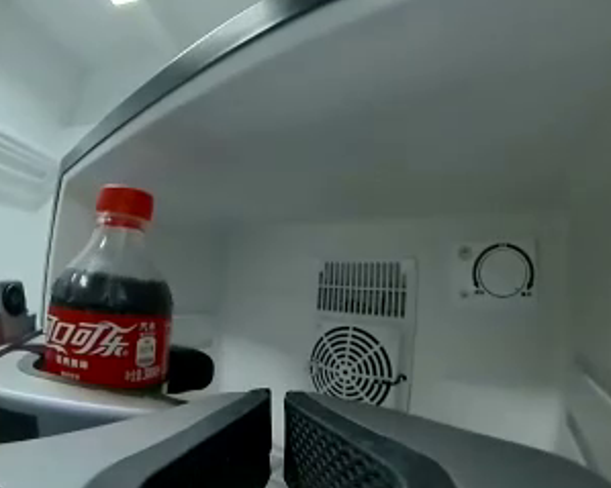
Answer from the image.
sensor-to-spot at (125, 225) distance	13.5 centimetres
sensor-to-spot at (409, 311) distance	24.5 centimetres
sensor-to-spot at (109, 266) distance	12.0 centimetres
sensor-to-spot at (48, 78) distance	205.3 centimetres
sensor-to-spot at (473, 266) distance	22.2 centimetres
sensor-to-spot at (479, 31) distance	6.6 centimetres
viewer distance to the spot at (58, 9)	169.8 centimetres
